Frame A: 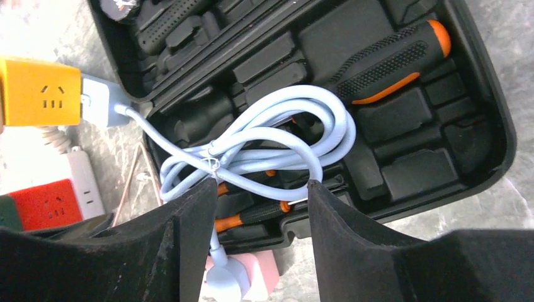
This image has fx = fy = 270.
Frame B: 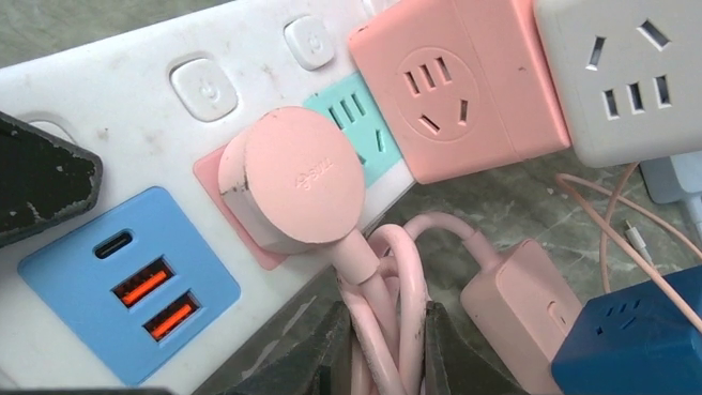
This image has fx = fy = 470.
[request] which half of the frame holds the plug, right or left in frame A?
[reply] left
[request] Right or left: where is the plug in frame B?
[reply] right
